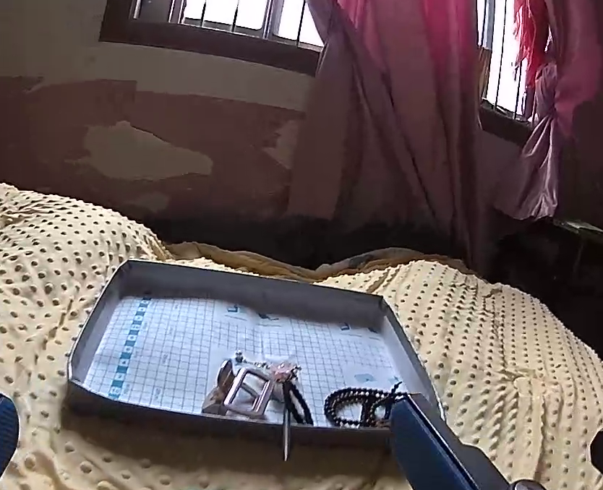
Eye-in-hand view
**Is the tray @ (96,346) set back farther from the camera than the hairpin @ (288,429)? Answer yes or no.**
yes

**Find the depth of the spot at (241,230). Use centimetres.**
It's about 132.2 cm away.

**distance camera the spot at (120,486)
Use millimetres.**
I'd estimate 266 mm.

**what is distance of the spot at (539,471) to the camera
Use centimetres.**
It's roughly 35.7 cm from the lens.

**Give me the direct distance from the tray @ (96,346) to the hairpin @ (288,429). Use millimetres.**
roughly 212 mm

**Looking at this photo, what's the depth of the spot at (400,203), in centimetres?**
135.0 cm from the camera.

